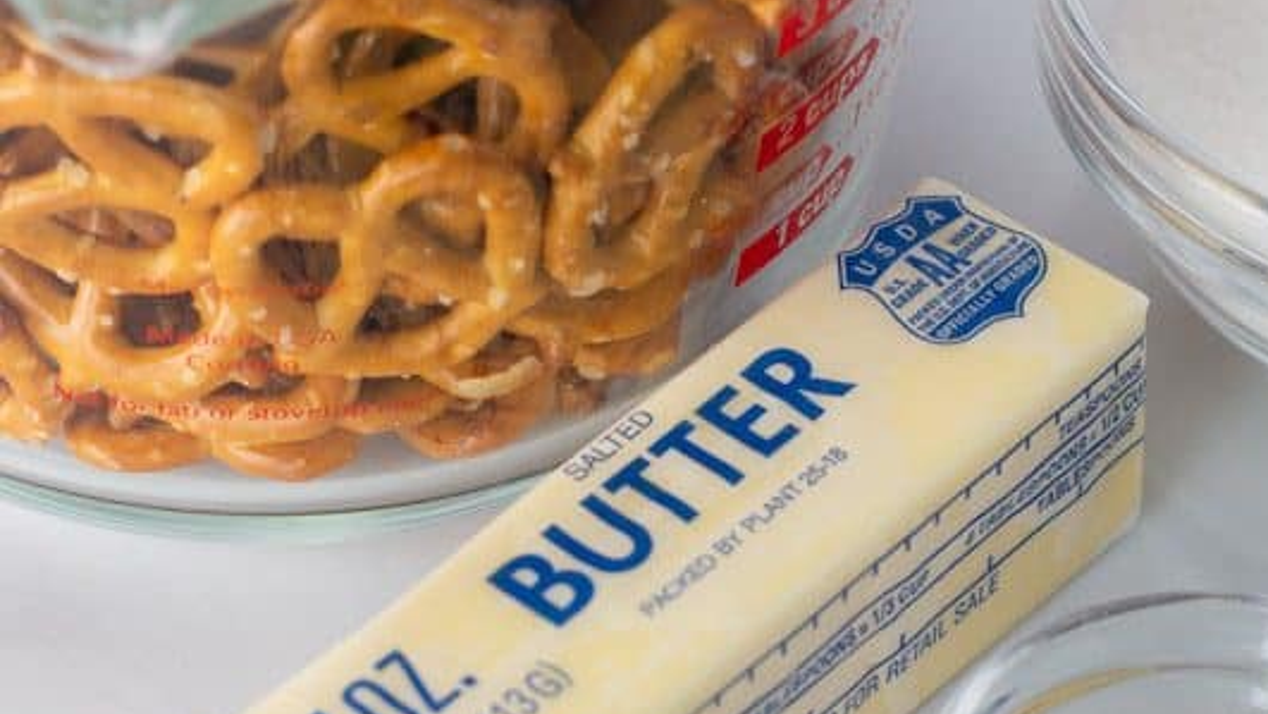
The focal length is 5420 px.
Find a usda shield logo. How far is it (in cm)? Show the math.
Location: (944, 268)
Opposite edges: (836, 259), (1042, 278)
Apparent size = √((1042 − 836)² + (278 − 259)²) = 207 px
Real size ≈ 2.5 cm
Depth = focal length × real size ÷ apparent size = 5420 × 2.5 ÷ 207 = 65.5 cm
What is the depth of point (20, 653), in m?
0.652
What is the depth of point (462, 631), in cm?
60.1
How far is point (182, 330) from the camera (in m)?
0.627
